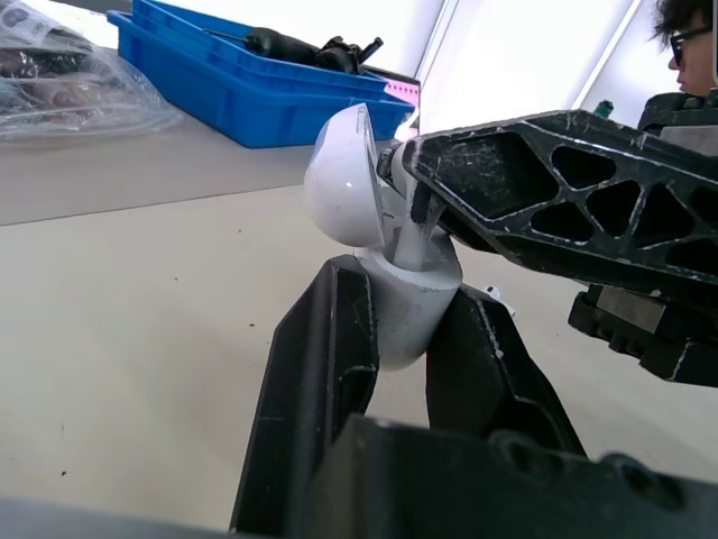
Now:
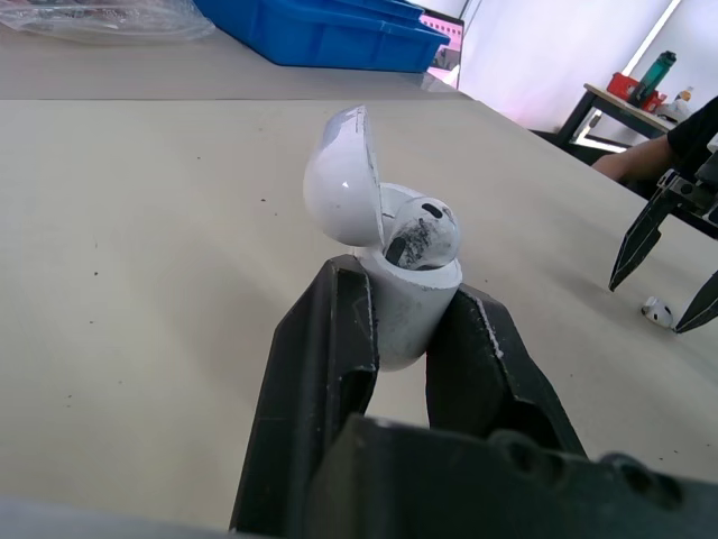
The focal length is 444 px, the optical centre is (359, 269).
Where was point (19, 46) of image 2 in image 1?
out of view
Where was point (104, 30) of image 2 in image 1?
[64, 133]
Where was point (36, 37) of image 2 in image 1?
out of view
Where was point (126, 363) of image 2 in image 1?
out of view
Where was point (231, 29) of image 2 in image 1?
[198, 114]
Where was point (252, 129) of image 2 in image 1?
[231, 230]
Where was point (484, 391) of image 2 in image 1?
on the gripper
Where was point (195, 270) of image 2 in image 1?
[187, 436]
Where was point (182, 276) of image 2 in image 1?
[172, 449]
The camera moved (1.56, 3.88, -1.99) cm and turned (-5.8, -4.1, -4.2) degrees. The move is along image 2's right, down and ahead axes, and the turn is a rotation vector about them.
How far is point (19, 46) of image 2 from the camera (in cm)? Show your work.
In image 1: out of view, so can't triangulate
Depth ≈ 29.2 cm
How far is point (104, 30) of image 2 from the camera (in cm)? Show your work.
In image 1: (64, 133)
Lens distortion: small
Without the rotation = (64, 133) rotated by (5.8, 4.1, 4.2) degrees = (110, 69)
Disparity in y = 69 - 30 = 39 px
Pixels from centre = 69 - 269 = -200 px
Depth = (focal length * move down - pixels from centre * move ahead) / disparity = (444 * 3.88 - (-200) * (-1.99)) / 39 = (1722.72 - 398) / 39 = 1324.72 / 39 = 34.0 cm
